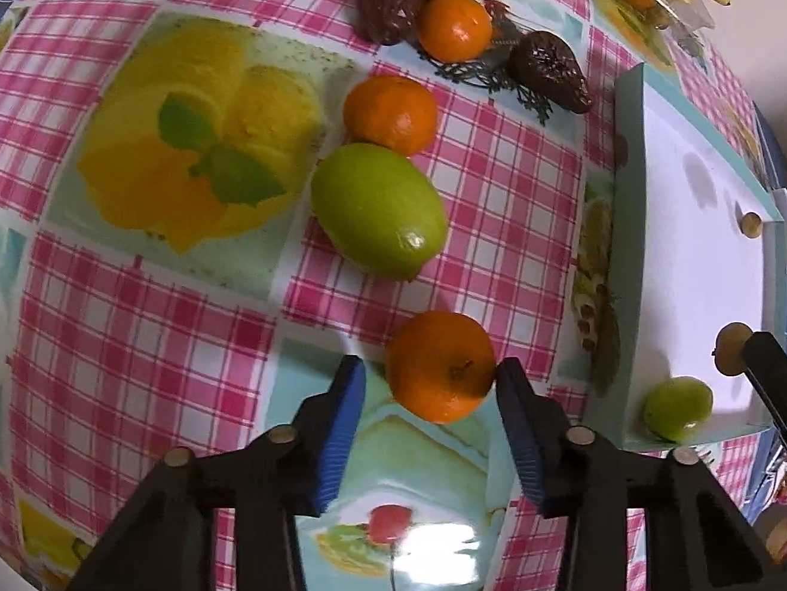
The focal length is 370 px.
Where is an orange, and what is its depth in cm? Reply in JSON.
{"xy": [438, 361], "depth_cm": 11.5}
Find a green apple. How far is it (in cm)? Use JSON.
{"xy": [677, 404], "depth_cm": 15.6}
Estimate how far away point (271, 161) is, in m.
0.130
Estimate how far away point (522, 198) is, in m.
0.169
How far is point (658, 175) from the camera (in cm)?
20.8
